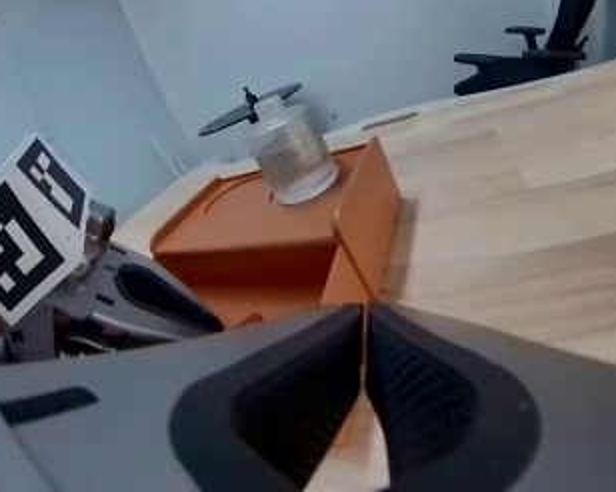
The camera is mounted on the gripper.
> orange box visible? Write 1 for yes and 0 for no.
1
> How do point (x=361, y=113) and point (x=609, y=105) compare, which is closer to the camera?
point (x=609, y=105)
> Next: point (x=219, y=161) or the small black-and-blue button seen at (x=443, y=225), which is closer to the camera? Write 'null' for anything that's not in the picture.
null
